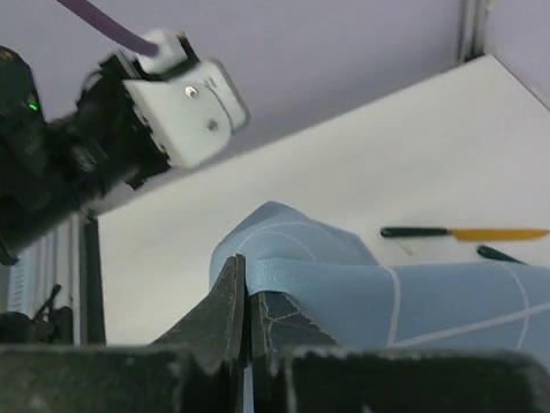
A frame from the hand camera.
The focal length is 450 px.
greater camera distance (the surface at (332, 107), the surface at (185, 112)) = surface at (332, 107)
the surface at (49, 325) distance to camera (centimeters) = 64.0
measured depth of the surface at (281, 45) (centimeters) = 68.0
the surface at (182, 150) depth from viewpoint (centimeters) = 24.5
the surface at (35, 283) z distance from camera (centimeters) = 71.2
